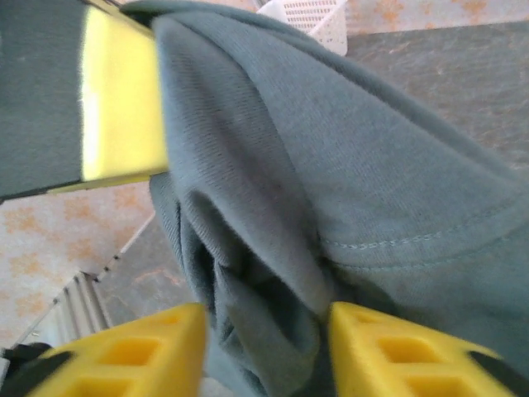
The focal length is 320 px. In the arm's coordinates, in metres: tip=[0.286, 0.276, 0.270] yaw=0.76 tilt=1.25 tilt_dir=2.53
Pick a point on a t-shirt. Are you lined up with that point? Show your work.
T-shirt: at (372, 190)
Spot straight below the gripper: (269, 317)
Gap right in the image ≈ 0.040 m
Gap up in the image ≈ 0.014 m
Image right, in the arm's axes = (cos(yaw), sin(yaw)) = (cos(0.76), sin(0.76)) = (0.725, 0.689)
Image up, in the arm's axes = (-sin(yaw), cos(yaw)) = (-0.689, 0.725)
Move = gap right × image right + gap up × image up = 0.040 × (0.725, 0.689) + 0.014 × (-0.689, 0.725) = (0.019, 0.038) m
New position = tip + move = (0.286, 0.276) + (0.019, 0.038) = (0.305, 0.314) m
Distance to move = √(0.019² + 0.038²) = 0.042 m
Lined up (within 0.02 m)? 0.042 ≥ 0.02, so no
